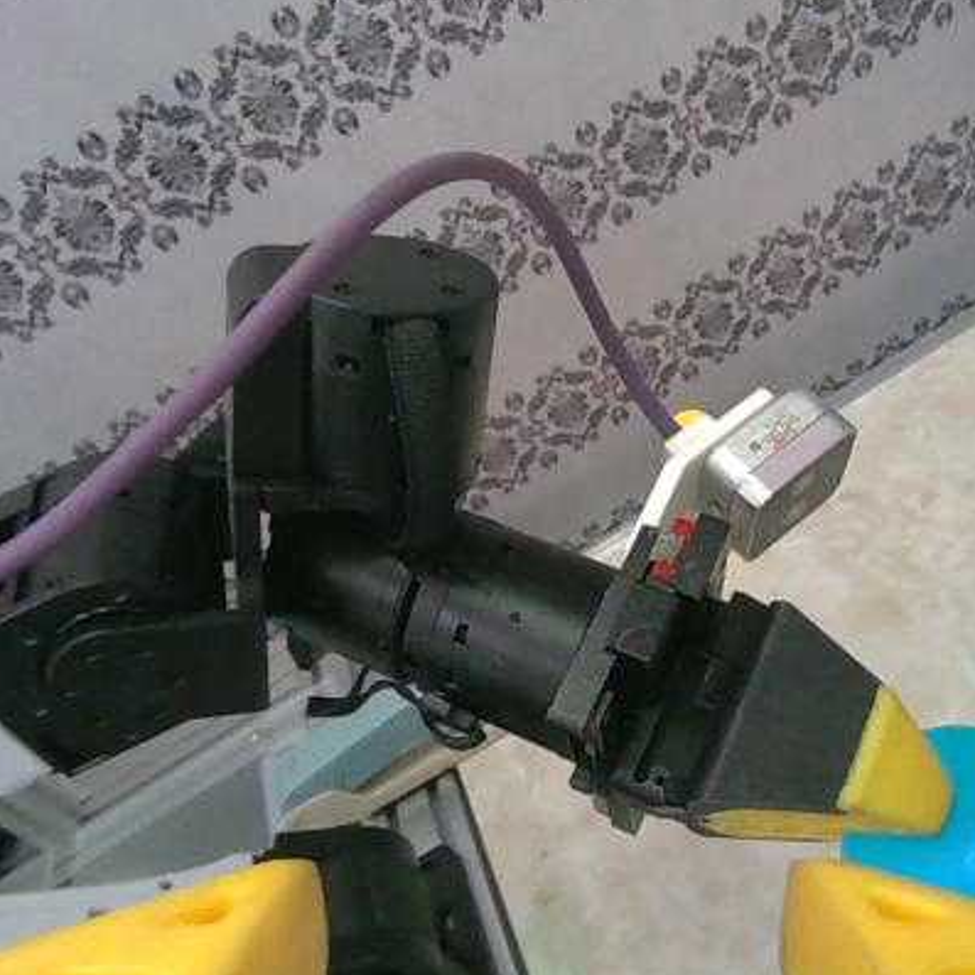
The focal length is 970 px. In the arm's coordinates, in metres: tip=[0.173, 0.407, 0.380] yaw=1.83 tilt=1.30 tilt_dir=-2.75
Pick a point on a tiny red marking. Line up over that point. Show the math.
Tiny red marking: at (683, 524)
Spot straight below the gripper: below the image
Gap right in the image ≈ -0.001 m
Gap up in the image ≈ 0.148 m
Image right, in the arm's axes = (cos(yaw), sin(yaw)) = (cos(1.83), sin(1.83)) = (-0.256, 0.967)
Image up, in the arm's axes = (-sin(yaw), cos(yaw)) = (-0.967, -0.256)
Move = gap right × image right + gap up × image up = -0.001 × (-0.256, 0.967) + 0.148 × (-0.967, -0.256) = (-0.143, -0.039) m
Target = tip + move = (0.173, 0.407) + (-0.143, -0.039) = (0.030, 0.368) m
Distance to move = √((-0.143)² + (-0.039)²) = 0.148 m
Lined up already (within 0.02 m)? 0.148 ≥ 0.02, so no
